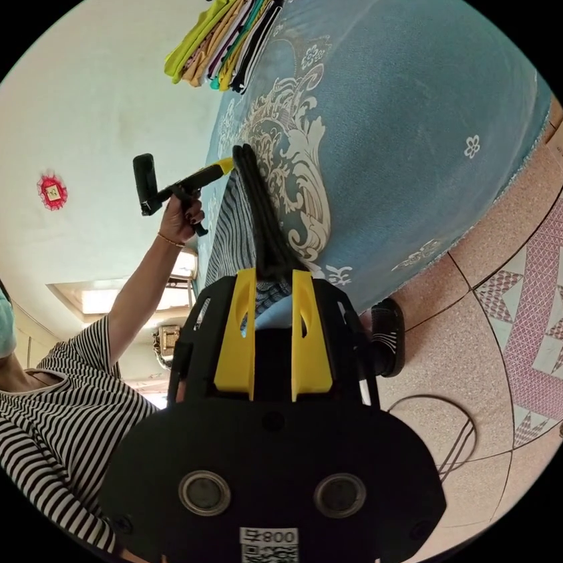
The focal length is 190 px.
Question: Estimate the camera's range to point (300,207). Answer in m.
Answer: That's 0.18 m.

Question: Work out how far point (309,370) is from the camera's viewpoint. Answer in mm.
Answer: It's 66 mm away.

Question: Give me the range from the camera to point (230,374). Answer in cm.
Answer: Close to 6 cm.

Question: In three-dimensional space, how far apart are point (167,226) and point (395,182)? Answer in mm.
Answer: It comes to 392 mm.

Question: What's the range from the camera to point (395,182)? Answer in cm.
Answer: Approximately 12 cm.

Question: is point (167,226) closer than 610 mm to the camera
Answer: Yep.

